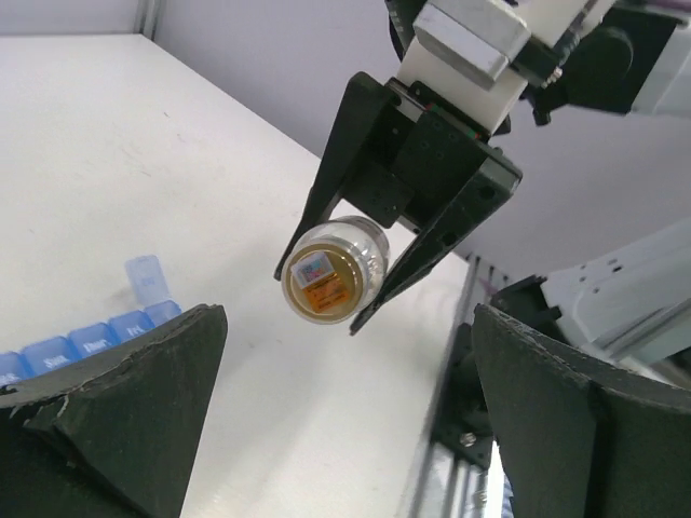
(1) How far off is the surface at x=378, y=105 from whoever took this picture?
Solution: 21.1 cm
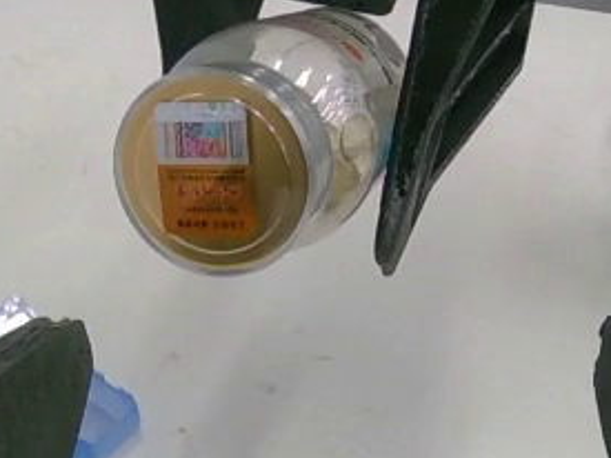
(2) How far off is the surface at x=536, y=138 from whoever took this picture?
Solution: 52.3 cm
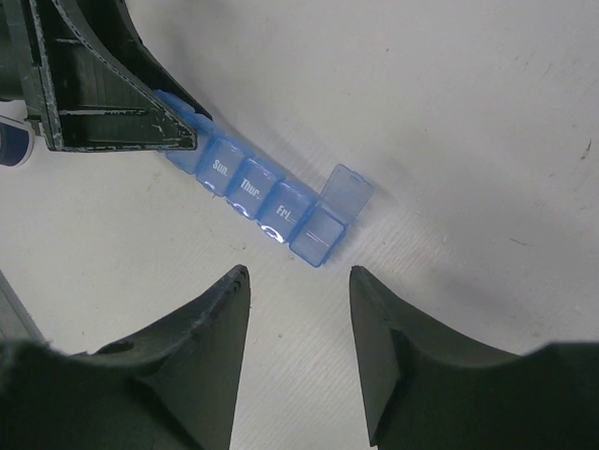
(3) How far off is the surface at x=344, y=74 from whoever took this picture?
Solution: 30.2 cm
